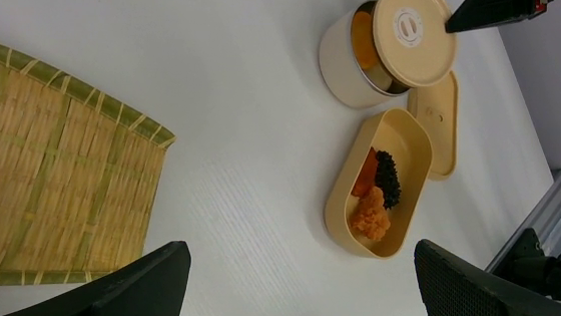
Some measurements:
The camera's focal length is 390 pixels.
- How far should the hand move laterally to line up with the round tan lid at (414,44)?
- 0.124 m to the right to line up with the round tan lid at (414,44).
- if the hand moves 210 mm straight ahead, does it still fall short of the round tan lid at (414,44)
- yes
